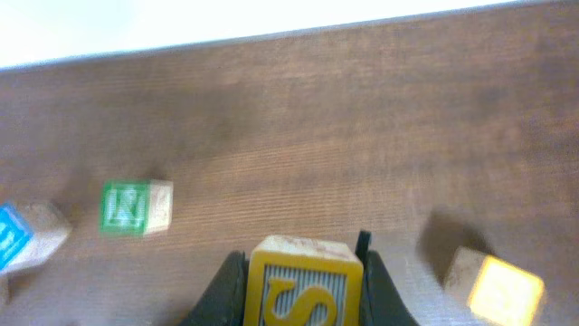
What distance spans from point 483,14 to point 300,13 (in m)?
0.128

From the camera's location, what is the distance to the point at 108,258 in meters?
0.205

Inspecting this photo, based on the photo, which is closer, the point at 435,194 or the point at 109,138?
the point at 435,194

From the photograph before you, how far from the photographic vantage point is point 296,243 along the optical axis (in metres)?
0.079

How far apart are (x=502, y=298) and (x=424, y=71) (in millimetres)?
146

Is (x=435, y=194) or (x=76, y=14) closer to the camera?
(x=435, y=194)

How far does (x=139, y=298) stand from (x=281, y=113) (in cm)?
16.1

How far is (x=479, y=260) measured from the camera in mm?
164

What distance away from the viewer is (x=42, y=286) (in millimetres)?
206

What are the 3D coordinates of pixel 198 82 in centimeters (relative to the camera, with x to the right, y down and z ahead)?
(-6.5, -5.8, 21.4)

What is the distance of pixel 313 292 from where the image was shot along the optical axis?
0.063 metres

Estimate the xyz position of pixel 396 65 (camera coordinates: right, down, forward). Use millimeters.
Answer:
(77, -68, 205)

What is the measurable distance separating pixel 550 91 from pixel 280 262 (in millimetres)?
231

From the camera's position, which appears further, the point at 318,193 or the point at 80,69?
the point at 80,69

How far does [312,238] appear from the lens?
0.196m

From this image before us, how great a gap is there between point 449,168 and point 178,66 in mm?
204

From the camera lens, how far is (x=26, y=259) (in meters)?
0.188

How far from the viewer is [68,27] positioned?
0.726 feet

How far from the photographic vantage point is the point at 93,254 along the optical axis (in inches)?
8.13

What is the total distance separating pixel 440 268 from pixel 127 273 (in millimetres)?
211

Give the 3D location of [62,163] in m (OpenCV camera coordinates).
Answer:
(-0.166, 0.001, 0.216)
